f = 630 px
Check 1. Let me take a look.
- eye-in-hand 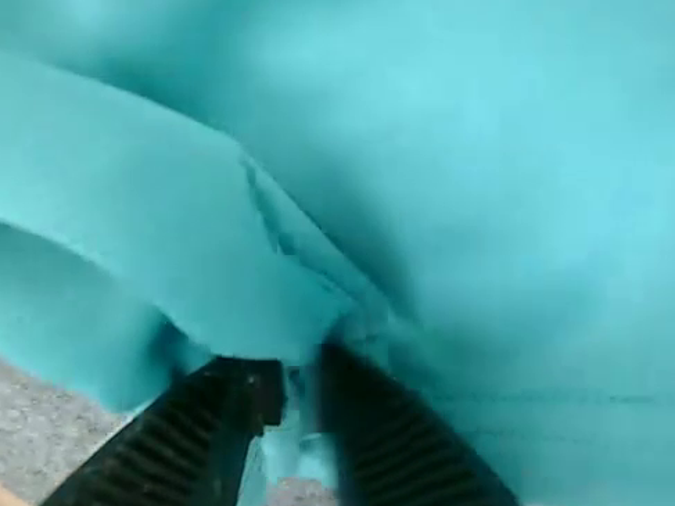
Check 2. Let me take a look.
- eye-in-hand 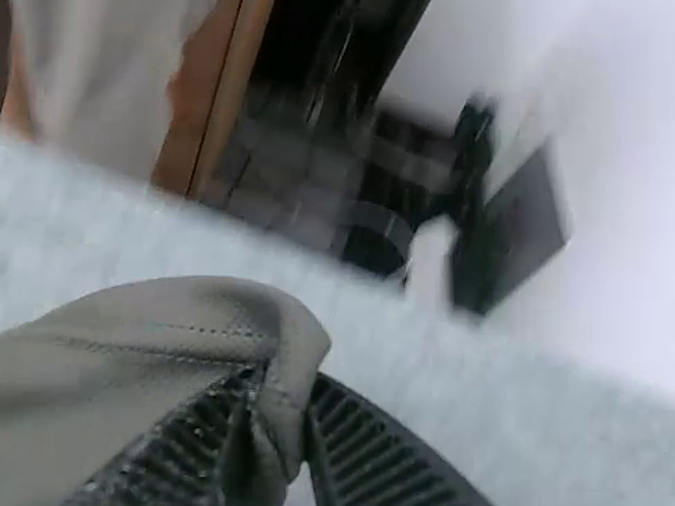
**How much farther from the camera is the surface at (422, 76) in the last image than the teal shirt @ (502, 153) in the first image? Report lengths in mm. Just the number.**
1129

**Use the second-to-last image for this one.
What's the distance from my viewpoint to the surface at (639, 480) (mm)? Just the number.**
139

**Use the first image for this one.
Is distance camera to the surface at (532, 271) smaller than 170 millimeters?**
Yes.

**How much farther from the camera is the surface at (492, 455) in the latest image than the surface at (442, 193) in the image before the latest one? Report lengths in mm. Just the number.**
165

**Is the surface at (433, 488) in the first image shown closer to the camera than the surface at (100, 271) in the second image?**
Yes.

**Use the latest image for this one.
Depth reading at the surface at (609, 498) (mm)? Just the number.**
290

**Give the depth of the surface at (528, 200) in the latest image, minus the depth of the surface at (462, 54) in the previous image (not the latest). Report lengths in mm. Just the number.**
778

